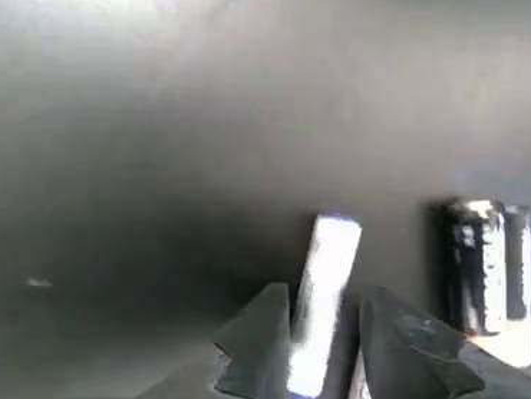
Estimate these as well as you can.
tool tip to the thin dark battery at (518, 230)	5.3 centimetres
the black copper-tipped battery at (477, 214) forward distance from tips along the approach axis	0.8 centimetres
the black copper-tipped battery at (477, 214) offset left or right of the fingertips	right by 3.7 centimetres
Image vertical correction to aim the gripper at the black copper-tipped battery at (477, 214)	up
